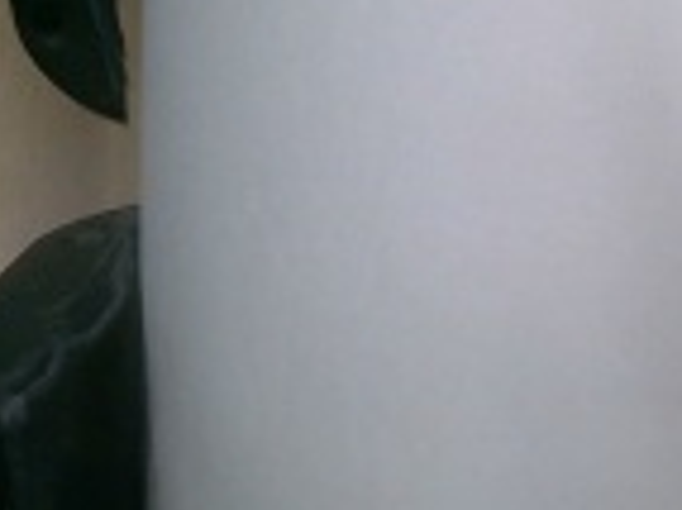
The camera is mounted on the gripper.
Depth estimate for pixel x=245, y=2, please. Along the camera's viewing axis, pixel x=245, y=2 is 0.074 metres out.
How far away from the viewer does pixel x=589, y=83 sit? The estimated depth of pixel x=589, y=83 from the camera is 0.064 metres.
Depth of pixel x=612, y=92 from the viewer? The distance between the lens and pixel x=612, y=92 is 0.064 metres.
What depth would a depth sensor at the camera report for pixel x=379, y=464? In this image, the depth of pixel x=379, y=464 is roughly 0.063 metres.
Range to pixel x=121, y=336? The camera is separated from pixel x=121, y=336 by 0.080 metres.
